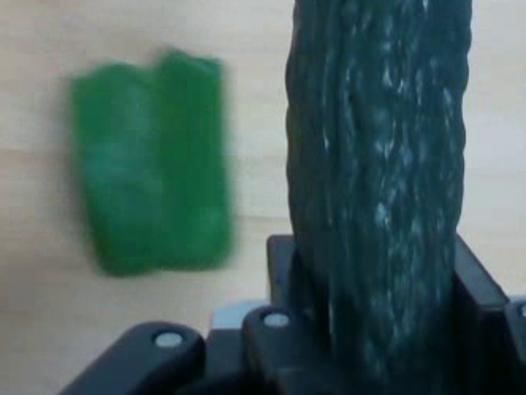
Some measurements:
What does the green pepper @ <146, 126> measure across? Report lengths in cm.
5.1 cm.

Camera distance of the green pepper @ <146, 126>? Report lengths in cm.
33.3 cm.

